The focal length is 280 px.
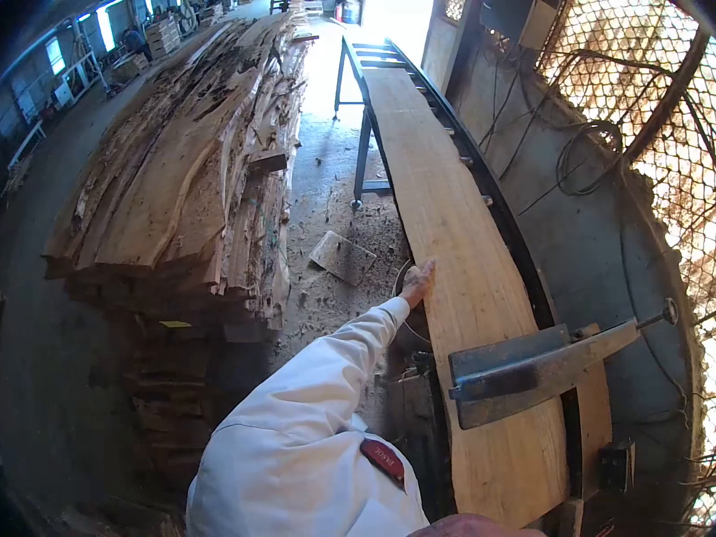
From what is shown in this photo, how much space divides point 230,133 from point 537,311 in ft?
3.810

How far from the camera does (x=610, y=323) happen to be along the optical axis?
78.6 centimetres

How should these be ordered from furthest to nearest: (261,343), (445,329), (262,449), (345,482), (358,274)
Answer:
(358,274) → (261,343) → (445,329) → (345,482) → (262,449)

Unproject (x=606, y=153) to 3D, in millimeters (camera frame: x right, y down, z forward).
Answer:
(1048, -516, 726)

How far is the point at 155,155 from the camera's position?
0.729 metres

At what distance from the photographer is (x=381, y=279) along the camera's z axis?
1.768 meters

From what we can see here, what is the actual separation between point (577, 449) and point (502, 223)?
2.536 ft

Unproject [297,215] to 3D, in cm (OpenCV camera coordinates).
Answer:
(-44.6, -39.2, 196.2)

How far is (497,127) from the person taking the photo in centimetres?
144.4

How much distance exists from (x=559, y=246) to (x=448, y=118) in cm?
84.3

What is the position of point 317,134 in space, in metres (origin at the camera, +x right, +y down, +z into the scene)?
(-0.416, -1.358, 2.522)

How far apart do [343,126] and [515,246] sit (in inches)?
95.65

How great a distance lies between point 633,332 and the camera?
0.414m

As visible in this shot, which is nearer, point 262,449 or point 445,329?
point 262,449

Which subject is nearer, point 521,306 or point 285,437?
point 285,437

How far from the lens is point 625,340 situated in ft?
1.341

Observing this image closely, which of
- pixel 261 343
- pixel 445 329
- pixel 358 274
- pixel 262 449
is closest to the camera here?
pixel 262 449

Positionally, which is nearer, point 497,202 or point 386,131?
point 497,202

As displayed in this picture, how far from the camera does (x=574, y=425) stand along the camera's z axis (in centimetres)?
50.7

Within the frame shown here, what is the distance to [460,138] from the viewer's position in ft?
3.436

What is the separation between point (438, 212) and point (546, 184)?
2.800 ft

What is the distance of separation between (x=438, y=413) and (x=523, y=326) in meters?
0.337

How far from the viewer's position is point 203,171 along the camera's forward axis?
2.255ft
